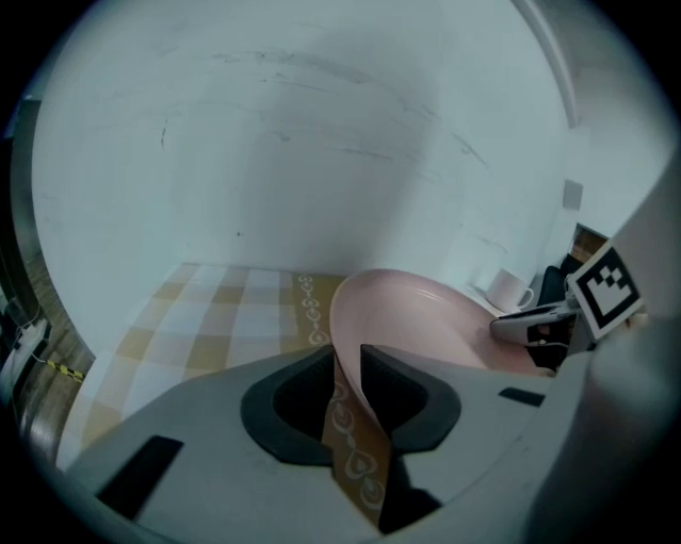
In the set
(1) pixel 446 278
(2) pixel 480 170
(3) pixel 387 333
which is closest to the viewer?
(3) pixel 387 333

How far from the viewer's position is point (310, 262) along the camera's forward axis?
23.6 cm

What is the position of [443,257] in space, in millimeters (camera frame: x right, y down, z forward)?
(223, -32, 310)

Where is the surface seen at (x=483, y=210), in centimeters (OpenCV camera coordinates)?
(32.8, -14.2, 28.1)

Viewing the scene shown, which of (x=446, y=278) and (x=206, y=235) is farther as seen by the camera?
(x=446, y=278)

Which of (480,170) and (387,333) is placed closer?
(387,333)

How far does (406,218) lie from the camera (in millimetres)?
243

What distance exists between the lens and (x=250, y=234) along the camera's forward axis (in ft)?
0.64

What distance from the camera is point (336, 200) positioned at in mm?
203

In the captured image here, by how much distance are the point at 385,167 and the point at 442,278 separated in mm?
283

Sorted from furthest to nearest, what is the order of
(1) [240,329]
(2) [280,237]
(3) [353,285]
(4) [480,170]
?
1. (4) [480,170]
2. (2) [280,237]
3. (3) [353,285]
4. (1) [240,329]

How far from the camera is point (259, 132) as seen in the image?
138mm

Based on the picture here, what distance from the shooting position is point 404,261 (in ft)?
0.93

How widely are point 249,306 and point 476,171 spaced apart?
17.44 inches

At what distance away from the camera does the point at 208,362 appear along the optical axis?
3.57 inches

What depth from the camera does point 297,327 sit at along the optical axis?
14.7 centimetres

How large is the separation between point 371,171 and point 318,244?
12.5 centimetres

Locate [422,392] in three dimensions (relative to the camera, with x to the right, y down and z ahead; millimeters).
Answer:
(32, 48, 50)

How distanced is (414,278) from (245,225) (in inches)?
9.97

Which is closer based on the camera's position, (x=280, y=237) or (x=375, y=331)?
(x=375, y=331)

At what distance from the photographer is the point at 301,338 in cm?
13.7

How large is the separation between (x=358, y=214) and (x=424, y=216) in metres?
0.12

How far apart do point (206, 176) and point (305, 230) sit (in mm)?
145
